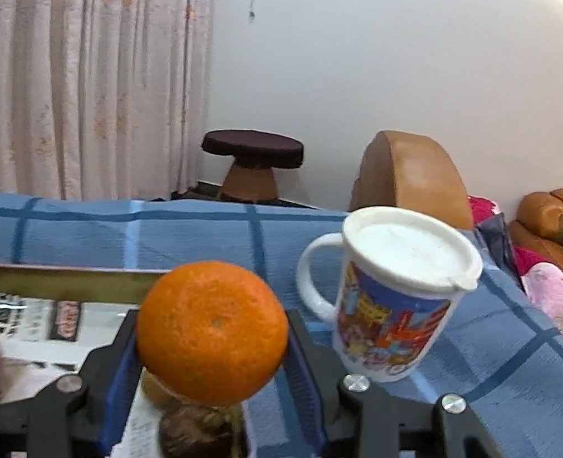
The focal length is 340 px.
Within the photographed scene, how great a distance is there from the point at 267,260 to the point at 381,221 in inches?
3.91

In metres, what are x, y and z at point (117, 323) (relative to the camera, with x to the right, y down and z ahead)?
(-0.118, 0.070, 0.222)

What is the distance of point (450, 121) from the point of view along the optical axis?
206.5cm

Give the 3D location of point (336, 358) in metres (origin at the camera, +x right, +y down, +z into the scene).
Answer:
(0.017, 0.037, 0.094)

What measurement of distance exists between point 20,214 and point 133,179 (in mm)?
1777

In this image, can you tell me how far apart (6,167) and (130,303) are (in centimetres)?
122.8

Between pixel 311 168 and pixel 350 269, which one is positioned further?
pixel 311 168

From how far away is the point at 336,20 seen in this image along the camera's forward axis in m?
2.02

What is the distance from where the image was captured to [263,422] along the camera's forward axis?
17.9 centimetres

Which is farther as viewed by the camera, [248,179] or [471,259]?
[248,179]

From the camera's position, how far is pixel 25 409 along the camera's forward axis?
0.06 metres

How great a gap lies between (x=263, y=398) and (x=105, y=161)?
1.67m

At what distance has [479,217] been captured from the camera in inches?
59.63

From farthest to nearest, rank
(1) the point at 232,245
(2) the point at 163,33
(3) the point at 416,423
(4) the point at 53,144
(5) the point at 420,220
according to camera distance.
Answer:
(2) the point at 163,33 > (4) the point at 53,144 > (1) the point at 232,245 > (5) the point at 420,220 > (3) the point at 416,423

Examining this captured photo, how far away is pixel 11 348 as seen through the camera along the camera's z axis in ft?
0.56

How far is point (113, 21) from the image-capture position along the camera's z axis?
4.228 feet

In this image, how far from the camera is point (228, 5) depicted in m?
2.10
